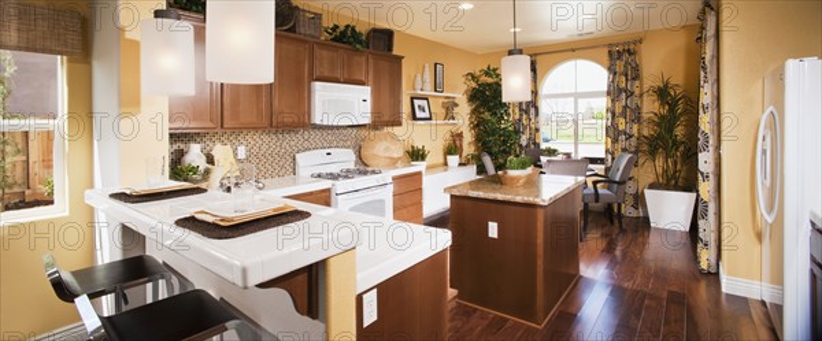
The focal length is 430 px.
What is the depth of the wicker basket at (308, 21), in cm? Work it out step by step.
Edges: (308, 10), (308, 36)
Actual size ~ 22.6 cm
Size in pixels = 36 - 10 = 26 px
Distance from the camera = focal length * actual size / size in pixels = 430 * 22.6 / 26 = 373.8 cm
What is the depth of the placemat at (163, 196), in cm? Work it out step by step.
Edges: (109, 197), (206, 191)
Actual size ~ 36.1 cm
Size in pixels = sqrt((206 - 109)**2 + (197 - 191)**2) = 97 px
Distance from the camera = focal length * actual size / size in pixels = 430 * 36.1 / 97 = 160.0 cm
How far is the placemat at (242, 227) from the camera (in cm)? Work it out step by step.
Edges: (175, 224), (310, 215)
Actual size ~ 35.8 cm
Size in pixels = sqrt((310 - 175)**2 + (224 - 215)**2) = 135 px
Distance from the camera = focal length * actual size / size in pixels = 430 * 35.8 / 135 = 114.0 cm
